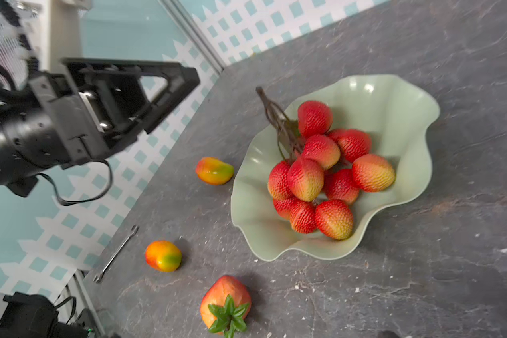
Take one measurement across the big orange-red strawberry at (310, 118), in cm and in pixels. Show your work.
True size ≈ 3.7 cm
Edge pixels: (298, 119), (332, 117)
Size in pixels = √((332 - 298)² + (119 - 117)²) = 34 px
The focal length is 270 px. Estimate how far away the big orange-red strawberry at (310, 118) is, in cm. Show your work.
Distance from the camera = focal length × true size / size in pixels = 270 × 3.7 / 34 = 29.4 cm
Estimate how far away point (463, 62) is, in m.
0.308
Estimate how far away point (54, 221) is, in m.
0.692
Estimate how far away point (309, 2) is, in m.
0.594
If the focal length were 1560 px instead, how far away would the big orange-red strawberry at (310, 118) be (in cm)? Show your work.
Distance from the camera = focal length × true size / size in pixels = 1560 × 3.7 / 34 = 169.8 cm
